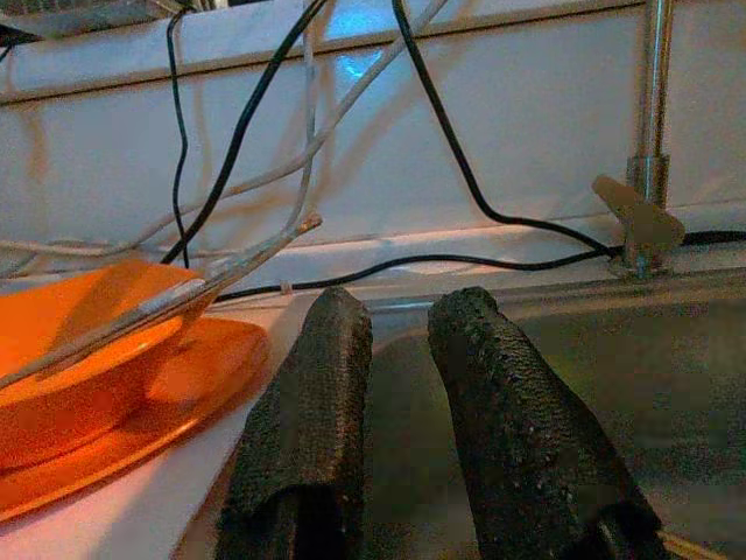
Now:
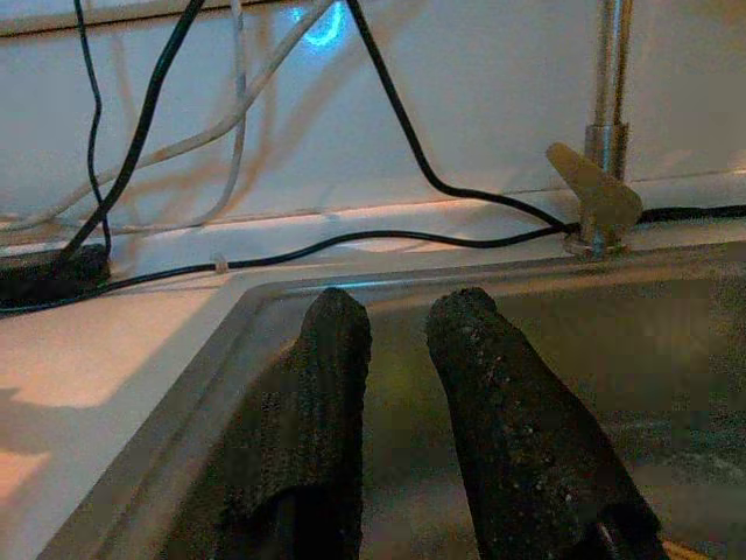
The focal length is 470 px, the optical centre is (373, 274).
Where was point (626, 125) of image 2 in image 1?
[666, 156]
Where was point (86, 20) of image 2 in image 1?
[178, 72]
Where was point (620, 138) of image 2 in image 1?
[661, 168]
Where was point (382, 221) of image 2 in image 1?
[434, 245]
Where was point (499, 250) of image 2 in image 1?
[545, 272]
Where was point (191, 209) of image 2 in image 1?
[258, 235]
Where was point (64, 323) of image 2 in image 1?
hidden
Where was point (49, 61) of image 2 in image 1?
[141, 107]
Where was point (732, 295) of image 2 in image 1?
out of view
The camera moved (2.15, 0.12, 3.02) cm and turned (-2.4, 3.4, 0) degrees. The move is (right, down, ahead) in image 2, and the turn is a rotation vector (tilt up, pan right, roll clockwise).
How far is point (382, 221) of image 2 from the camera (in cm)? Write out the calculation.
Match in image 1: (434, 245)
Lens distortion: small
Without the rotation = (434, 245) rotated by (2.4, -3.4, 0) degrees = (406, 225)
Shift in x = 406 − 382 = 24 px
Pixels from centre = 406 − 373 = 33 px
Depth = (focal length × move right − pixels from centre × move ahead) / shift = (470 × 2.15 − 33 × 3.02) / 24 = (1010.5 − 99.66) / 24 = 910.84 / 24 = 38.0 cm
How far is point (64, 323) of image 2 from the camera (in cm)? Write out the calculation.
Match in image 1: hidden, so can't triangulate
Estimated depth ≈ 32.6 cm
